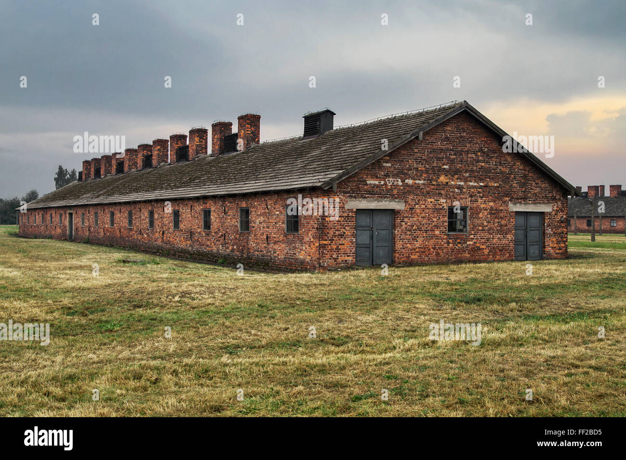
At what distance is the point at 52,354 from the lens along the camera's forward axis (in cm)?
718

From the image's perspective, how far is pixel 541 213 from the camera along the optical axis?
72.2 feet

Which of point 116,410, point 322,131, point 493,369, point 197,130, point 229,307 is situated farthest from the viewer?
point 197,130

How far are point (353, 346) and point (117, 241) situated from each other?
29636 mm

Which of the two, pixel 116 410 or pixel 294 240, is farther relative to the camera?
pixel 294 240

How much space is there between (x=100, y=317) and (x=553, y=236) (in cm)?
1911

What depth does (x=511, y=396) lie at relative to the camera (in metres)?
5.16

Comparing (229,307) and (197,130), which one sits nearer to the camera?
(229,307)

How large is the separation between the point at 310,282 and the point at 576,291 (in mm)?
6538

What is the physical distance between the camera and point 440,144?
1950 cm

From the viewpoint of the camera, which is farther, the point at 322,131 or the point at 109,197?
the point at 109,197

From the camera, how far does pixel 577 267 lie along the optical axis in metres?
18.0

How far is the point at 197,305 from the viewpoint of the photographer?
34.6ft

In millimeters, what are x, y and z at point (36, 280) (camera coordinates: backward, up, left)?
(-13969, -1371, 7463)

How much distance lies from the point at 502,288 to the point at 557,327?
4.42 meters

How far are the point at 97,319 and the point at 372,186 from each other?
36.0 ft

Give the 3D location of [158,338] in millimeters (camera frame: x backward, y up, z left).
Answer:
(-8047, -1680, 2406)

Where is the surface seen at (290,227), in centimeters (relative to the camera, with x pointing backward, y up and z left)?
(-1852, 8, 80)

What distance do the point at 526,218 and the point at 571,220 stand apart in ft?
180

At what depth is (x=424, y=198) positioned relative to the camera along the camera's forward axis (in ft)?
62.7

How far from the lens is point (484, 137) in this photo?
20.5m

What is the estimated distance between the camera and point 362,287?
42.4 ft

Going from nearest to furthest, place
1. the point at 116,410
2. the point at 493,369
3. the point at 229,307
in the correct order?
the point at 116,410
the point at 493,369
the point at 229,307
